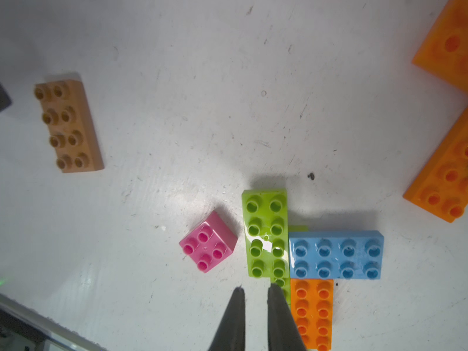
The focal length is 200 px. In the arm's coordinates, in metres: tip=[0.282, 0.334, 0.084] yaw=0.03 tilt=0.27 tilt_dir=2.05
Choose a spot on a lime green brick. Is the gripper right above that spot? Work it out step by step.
Lime green brick: at (265, 234)
Going straight down, the gripper lands at: (250, 237)
Error right in the picture ~ 0.010 m
Error up in the picture ~ 0.003 m
Picture right, in the arm's axes = (cos(yaw), sin(yaw)) = (cos(0.03), sin(0.03)) = (1.000, 0.030)
Picture up, in the arm's axes = (-sin(yaw), cos(yaw)) = (-0.030, 1.000)
Move = error right * picture right + error up * picture up = 0.010 * (1.000, 0.030) + 0.003 * (-0.030, 1.000) = (0.010, 0.003) m
Goal = tip + move = (0.282, 0.334) + (0.010, 0.003) = (0.292, 0.337) m
Distance to move = sqrt(0.010**2 + 0.003**2) = 0.010 m
Lined up (within 0.02 m)? 0.010 < 0.02, so yes
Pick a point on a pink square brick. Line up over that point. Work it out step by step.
Pink square brick: at (208, 242)
Going straight down, the gripper lands at: (250, 237)
Error right in the picture ~ -0.032 m
Error up in the picture ~ -0.006 m
Picture right, in the arm's axes = (cos(yaw), sin(yaw)) = (cos(0.03), sin(0.03)) = (1.000, 0.030)
Picture up, in the arm's axes = (-sin(yaw), cos(yaw)) = (-0.030, 1.000)
Move = error right * picture right + error up * picture up = -0.032 * (1.000, 0.030) + (-0.006) * (-0.030, 1.000) = (-0.032, -0.007) m
Goal = tip + move = (0.282, 0.334) + (-0.032, -0.007) = (0.250, 0.327) m
Distance to move = sqrt((-0.032)**2 + (-0.007)**2) = 0.033 m
Already lined up (within 0.02 m)? 0.033 >= 0.02, so no
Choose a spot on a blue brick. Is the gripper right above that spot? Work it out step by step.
Blue brick: at (335, 255)
Going straight down, the gripper lands at: (250, 237)
Error right in the picture ~ 0.060 m
Error up in the picture ~ -0.010 m
Picture right, in the arm's axes = (cos(yaw), sin(yaw)) = (cos(0.03), sin(0.03)) = (1.000, 0.030)
Picture up, in the arm's axes = (-sin(yaw), cos(yaw)) = (-0.030, 1.000)
Move = error right * picture right + error up * picture up = 0.060 * (1.000, 0.030) + (-0.010) * (-0.030, 1.000) = (0.060, -0.008) m
Goal = tip + move = (0.282, 0.334) + (0.060, -0.008) = (0.342, 0.326) m
Distance to move = sqrt(0.060**2 + (-0.008)**2) = 0.061 m
Lined up (within 0.02 m)? 0.061 >= 0.02, so no
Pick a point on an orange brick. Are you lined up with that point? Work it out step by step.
Orange brick: at (312, 310)
Going straight down, the gripper lands at: (250, 237)
Error right in the picture ~ 0.049 m
Error up in the picture ~ -0.061 m
Picture right, in the arm's axes = (cos(yaw), sin(yaw)) = (cos(0.03), sin(0.03)) = (1.000, 0.030)
Picture up, in the arm's axes = (-sin(yaw), cos(yaw)) = (-0.030, 1.000)
Move = error right * picture right + error up * picture up = 0.049 * (1.000, 0.030) + (-0.061) * (-0.030, 1.000) = (0.051, -0.060) m
Goal = tip + move = (0.282, 0.334) + (0.051, -0.060) = (0.333, 0.274) m
Distance to move = sqrt(0.051**2 + (-0.060)**2) = 0.079 m
Lined up (within 0.02 m)? 0.079 >= 0.02, so no
